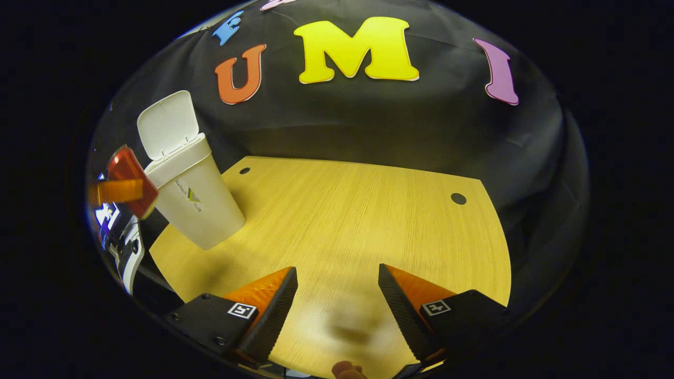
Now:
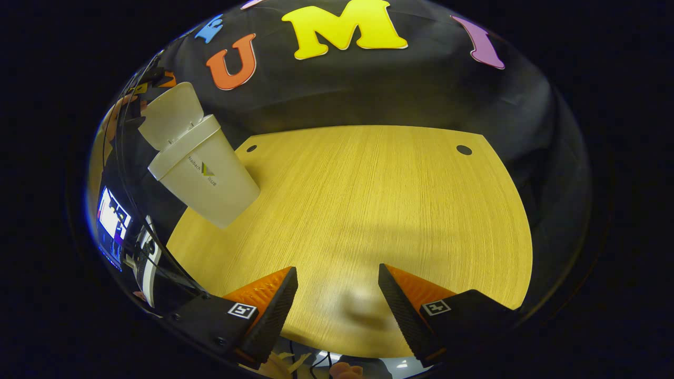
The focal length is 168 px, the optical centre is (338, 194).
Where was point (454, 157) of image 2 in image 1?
[446, 201]
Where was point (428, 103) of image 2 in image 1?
[428, 144]
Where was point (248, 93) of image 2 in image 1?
[248, 112]
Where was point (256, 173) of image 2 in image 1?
[244, 202]
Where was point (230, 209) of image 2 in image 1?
[214, 235]
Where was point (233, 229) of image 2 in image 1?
[214, 254]
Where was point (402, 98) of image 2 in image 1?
[403, 137]
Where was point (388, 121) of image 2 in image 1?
[385, 159]
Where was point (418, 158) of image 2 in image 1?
[409, 204]
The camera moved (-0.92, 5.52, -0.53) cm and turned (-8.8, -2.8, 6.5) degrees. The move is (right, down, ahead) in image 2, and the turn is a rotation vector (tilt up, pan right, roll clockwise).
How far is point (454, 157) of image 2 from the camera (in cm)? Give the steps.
Match in image 1: (446, 201)
Lens distortion: too large to triangulate
Estimated depth ≈ 39.5 cm
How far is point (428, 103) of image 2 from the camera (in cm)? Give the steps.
Match in image 1: (428, 144)
Lens distortion: too large to triangulate
Estimated depth ≈ 41.9 cm
